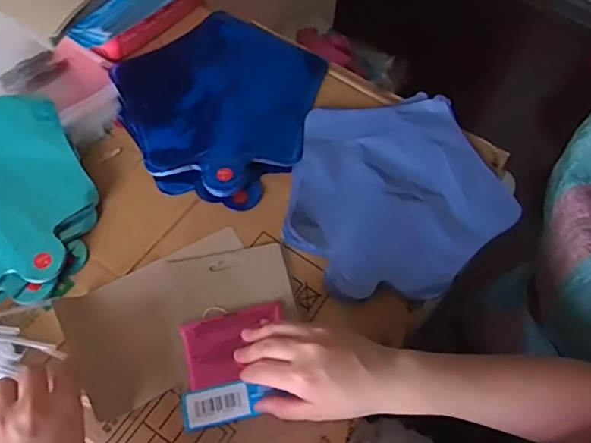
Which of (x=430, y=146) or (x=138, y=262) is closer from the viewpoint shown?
(x=138, y=262)

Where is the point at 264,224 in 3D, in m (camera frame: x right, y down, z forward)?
(-0.032, 0.003, 0.519)

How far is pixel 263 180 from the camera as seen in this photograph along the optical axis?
54.8 centimetres

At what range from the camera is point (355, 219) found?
517 mm

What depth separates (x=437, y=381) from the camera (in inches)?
15.54

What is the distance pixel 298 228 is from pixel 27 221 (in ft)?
0.854

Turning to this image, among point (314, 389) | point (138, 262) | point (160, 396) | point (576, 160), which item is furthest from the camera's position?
point (576, 160)

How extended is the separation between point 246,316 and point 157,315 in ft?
0.267

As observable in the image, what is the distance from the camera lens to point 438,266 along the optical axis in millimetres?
504

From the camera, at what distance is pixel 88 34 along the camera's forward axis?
0.502 metres

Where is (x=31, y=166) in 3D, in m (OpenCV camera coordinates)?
(-0.269, -0.056, 0.515)

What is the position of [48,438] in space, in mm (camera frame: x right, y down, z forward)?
(-163, 143, 332)

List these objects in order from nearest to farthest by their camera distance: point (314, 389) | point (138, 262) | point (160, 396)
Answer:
point (314, 389) → point (160, 396) → point (138, 262)

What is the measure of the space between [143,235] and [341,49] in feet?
2.677

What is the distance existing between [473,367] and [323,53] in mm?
922

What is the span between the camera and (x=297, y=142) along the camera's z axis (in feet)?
1.829

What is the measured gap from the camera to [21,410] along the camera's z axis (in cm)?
33.7

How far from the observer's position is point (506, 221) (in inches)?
21.13

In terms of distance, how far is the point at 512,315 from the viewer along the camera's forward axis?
617 mm

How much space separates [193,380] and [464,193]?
34.0 centimetres

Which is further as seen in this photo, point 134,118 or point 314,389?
point 134,118

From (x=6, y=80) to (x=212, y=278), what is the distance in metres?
0.348

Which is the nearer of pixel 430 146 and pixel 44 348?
pixel 44 348
